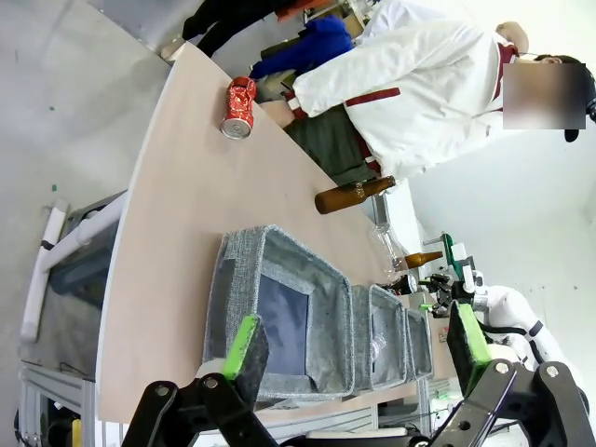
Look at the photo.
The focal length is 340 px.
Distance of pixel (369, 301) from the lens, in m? 0.669
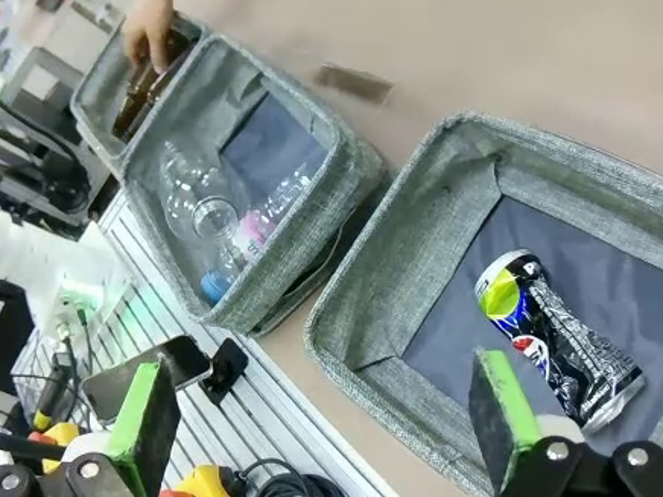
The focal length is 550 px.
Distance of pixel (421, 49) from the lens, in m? 0.554
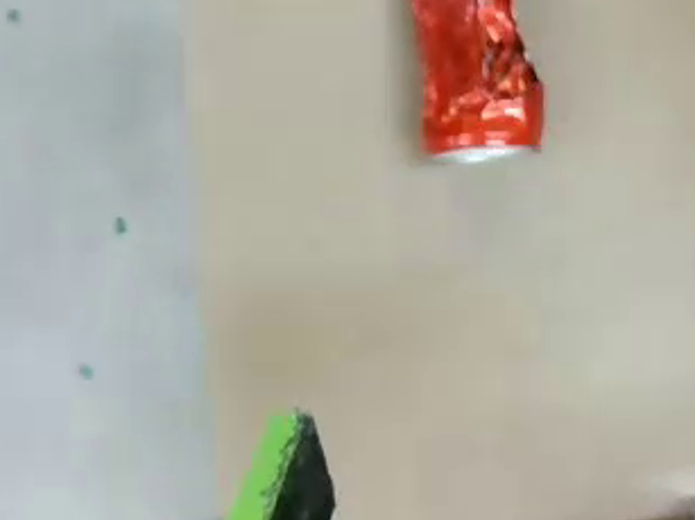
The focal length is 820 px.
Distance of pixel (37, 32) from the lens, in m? 1.229
